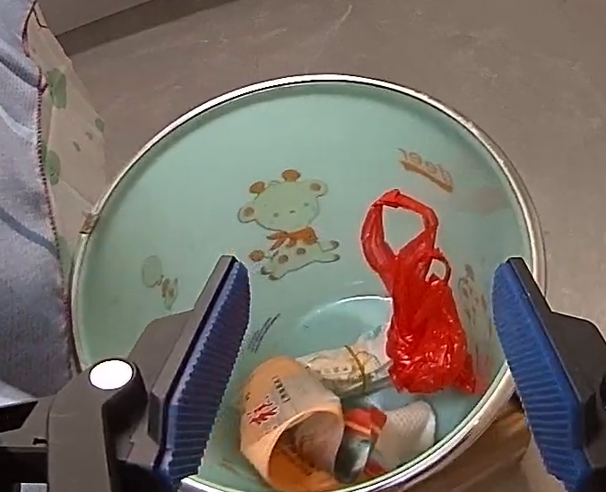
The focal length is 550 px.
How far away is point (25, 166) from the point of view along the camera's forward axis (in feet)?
0.939

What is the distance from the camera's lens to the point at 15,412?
8.1cm

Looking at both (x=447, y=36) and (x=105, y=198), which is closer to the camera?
(x=105, y=198)

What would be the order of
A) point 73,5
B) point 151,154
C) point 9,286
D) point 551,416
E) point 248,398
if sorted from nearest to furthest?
point 551,416 < point 9,286 < point 151,154 < point 248,398 < point 73,5

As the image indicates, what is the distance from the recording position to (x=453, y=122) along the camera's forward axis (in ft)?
0.828

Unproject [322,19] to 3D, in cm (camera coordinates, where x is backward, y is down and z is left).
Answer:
(-101.7, -44.0, -3.3)

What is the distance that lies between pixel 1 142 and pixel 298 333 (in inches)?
10.93

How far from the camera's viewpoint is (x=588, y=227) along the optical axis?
0.623 meters

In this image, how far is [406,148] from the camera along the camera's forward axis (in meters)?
0.300

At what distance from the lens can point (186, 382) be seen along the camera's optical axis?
86 mm

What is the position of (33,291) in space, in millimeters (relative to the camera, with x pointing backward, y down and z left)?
(-222, 24, 117)

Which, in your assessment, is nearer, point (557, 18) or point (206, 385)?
point (206, 385)

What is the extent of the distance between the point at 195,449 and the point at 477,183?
0.213m

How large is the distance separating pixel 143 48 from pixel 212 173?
0.951m

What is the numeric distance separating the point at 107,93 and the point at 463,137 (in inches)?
39.72

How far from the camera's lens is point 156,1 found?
1.117 metres

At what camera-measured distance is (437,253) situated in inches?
12.74
